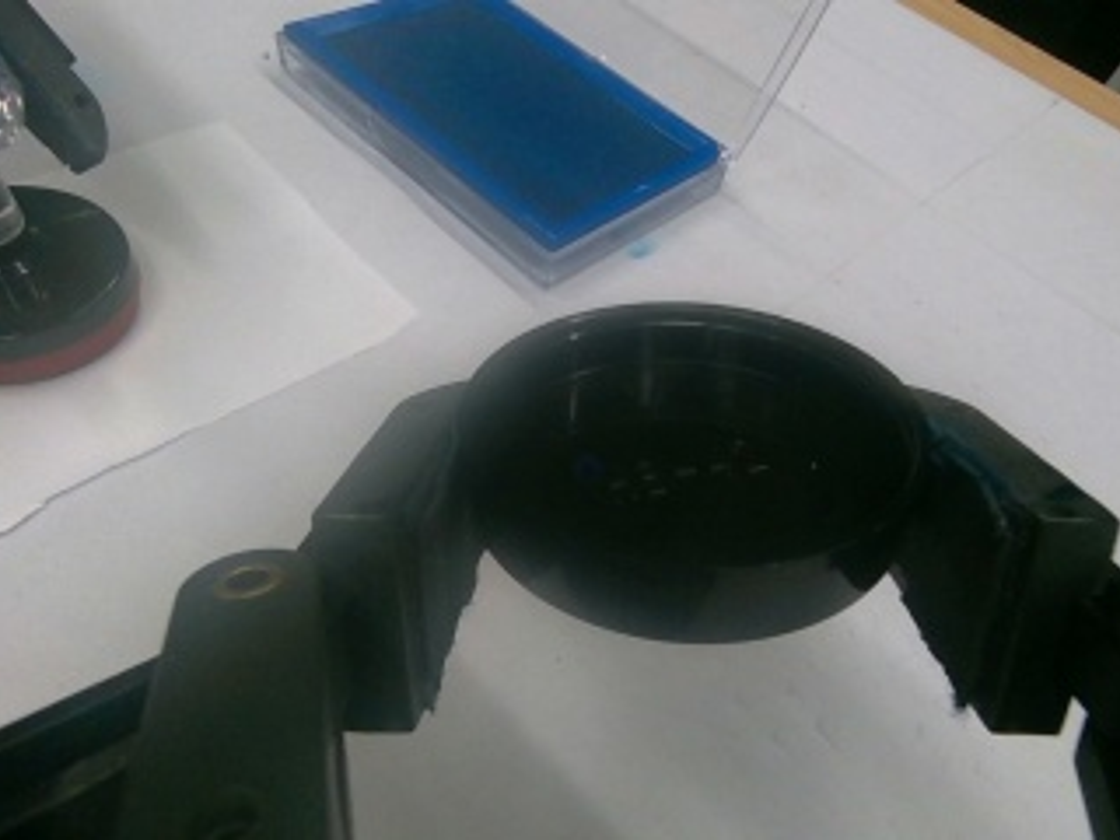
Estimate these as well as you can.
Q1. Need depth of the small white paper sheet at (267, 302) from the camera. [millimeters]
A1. 204

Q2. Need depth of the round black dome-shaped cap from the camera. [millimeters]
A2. 109

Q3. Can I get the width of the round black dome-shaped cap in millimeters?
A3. 52

